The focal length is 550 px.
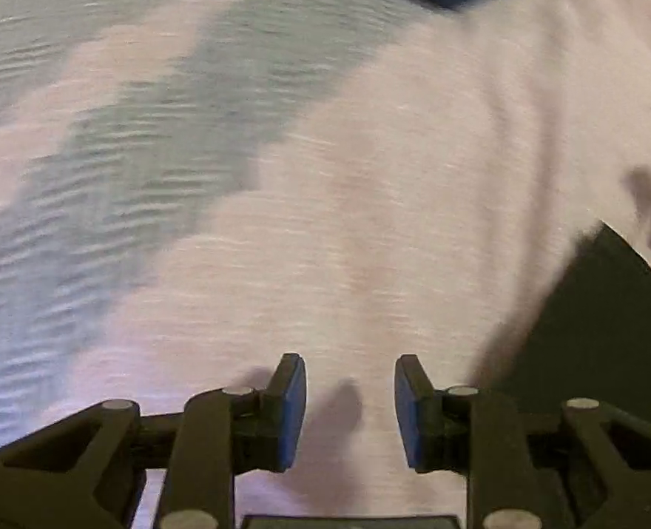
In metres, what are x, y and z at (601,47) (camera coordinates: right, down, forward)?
(0.179, -0.140, 0.310)

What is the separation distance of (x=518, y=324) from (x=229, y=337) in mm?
127

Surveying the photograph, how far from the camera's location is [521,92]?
277 millimetres

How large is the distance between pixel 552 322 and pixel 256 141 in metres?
0.151

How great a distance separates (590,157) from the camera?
0.909 ft

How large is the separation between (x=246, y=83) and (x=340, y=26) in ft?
0.210

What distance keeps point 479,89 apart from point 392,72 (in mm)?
48

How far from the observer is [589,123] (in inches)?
11.21

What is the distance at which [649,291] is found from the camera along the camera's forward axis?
9.64 inches

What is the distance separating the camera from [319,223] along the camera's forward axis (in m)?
0.227

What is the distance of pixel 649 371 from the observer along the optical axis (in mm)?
232

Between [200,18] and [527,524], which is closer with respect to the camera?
[527,524]

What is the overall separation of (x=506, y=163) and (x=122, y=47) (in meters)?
0.194

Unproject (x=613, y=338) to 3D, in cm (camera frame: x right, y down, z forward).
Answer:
(13.4, 3.6, 23.3)

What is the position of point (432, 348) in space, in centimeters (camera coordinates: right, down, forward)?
(4.4, 3.5, 22.6)

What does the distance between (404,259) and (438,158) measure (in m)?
0.055

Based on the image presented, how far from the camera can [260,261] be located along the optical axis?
21.6 cm

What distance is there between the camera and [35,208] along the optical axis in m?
0.209

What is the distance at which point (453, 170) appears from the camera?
0.834ft

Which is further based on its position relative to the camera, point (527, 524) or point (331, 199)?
point (331, 199)

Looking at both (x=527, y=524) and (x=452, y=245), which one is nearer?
(x=527, y=524)
